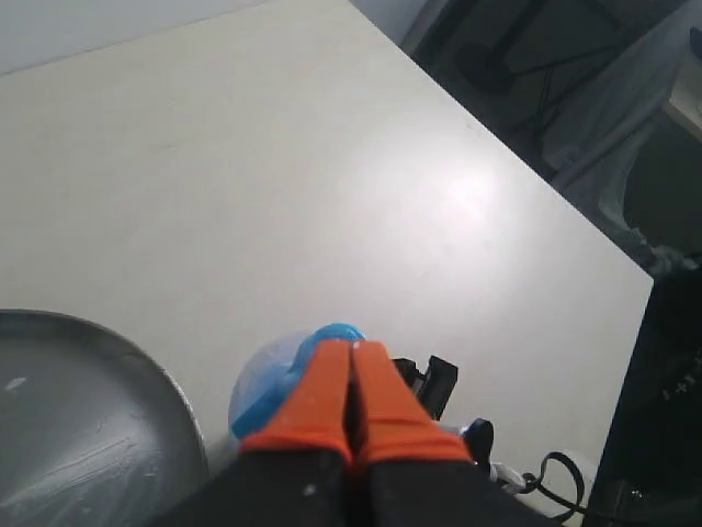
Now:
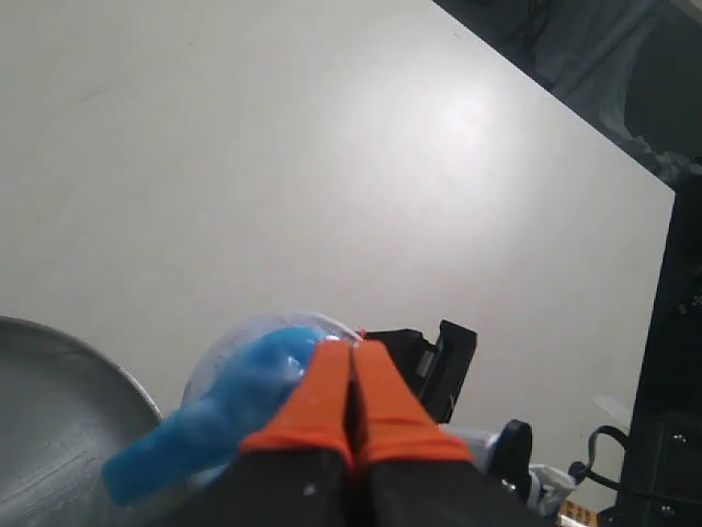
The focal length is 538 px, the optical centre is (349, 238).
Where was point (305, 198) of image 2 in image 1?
[326, 249]
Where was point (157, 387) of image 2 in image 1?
[190, 392]
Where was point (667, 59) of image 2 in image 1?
[664, 160]
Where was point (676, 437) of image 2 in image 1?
[633, 492]
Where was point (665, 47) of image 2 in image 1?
[662, 149]
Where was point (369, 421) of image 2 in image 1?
on the gripper
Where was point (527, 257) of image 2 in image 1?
[513, 322]
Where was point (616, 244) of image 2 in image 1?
[596, 321]
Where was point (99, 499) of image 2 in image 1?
[135, 478]
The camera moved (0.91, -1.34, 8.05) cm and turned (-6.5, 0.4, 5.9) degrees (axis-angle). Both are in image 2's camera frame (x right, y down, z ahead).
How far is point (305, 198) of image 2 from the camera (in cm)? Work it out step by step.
Same point in image 1: (326, 249)
Lens distortion: small
Corrected for the turn = (326, 249) rotated by (6.5, -0.4, -5.9) degrees = (320, 190)
Disparity in x = 320 − 305 = 15 px
Pixels from centre = 320 − 349 = -29 px
Depth = (focal length × move right − pixels from centre × move ahead) / disparity = (538 × 0.91 − (-29) × 8.05) / 15 = (489.58 − (-233.45)) / 15 = 723.03 / 15 = 48.2 cm
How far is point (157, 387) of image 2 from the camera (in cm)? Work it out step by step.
Same point in image 1: (190, 392)
Lens distortion: small
Corrected for the turn = (190, 392) rotated by (6.5, -0.4, -5.9) degrees = (203, 343)
Disparity in x = 203 − 157 = 46 px
Pixels from centre = 203 − 349 = -146 px
Depth = (focal length × move right − pixels from centre × move ahead) / disparity = (538 × 0.91 − (-146) × 8.05) / 46 = (489.58 − (-1175.3)) / 46 = 1664.88 / 46 = 36.2 cm
